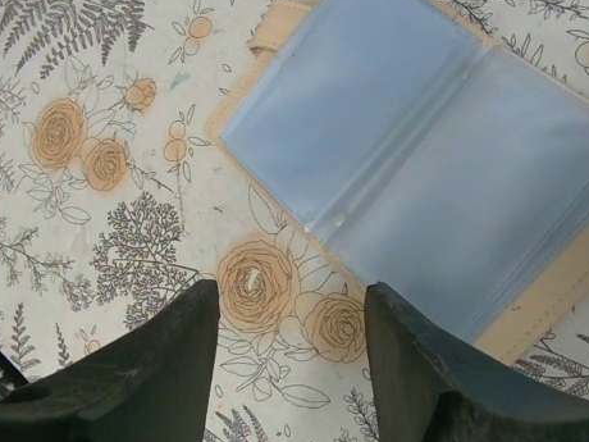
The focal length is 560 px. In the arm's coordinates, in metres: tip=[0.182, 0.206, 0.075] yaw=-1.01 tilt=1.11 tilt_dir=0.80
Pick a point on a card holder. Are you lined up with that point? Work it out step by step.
Card holder: pixel (437, 162)
Going straight down, the gripper lands at: (371, 304)
Gap right in the picture: about 0.030 m
Gap up in the picture: about 0.051 m
Picture right, in the arm's axes = (cos(yaw), sin(yaw)) = (cos(-1.01), sin(-1.01)) = (0.532, -0.847)
Picture up, in the arm's axes = (-sin(yaw), cos(yaw)) = (0.847, 0.532)
Move = gap right * picture right + gap up * picture up = 0.030 * (0.532, -0.847) + 0.051 * (0.847, 0.532) = (0.059, 0.002) m
Goal = tip + move = (0.182, 0.206) + (0.059, 0.002) = (0.241, 0.208) m
Distance to move = sqrt(0.059^2 + 0.002^2) = 0.059 m
Lined up (within 0.02 m)? 0.059 >= 0.02, so no
